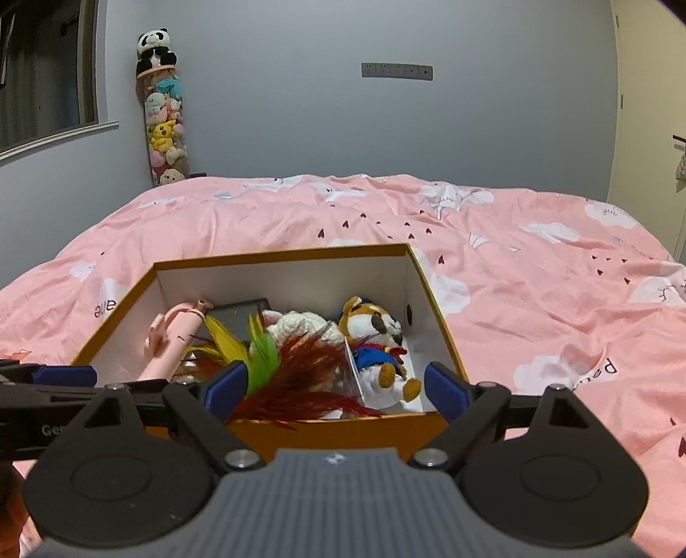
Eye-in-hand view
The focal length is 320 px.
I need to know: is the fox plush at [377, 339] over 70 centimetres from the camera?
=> No.
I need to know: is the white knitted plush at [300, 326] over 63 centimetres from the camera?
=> No.
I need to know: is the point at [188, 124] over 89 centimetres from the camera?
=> Yes.
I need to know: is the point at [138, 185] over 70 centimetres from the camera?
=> Yes.
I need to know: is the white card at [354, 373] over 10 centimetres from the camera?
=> Yes.
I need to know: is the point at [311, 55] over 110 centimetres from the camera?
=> Yes.
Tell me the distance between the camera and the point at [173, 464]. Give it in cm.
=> ~4.9 centimetres.
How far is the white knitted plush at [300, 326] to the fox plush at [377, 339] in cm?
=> ~7.3 centimetres.
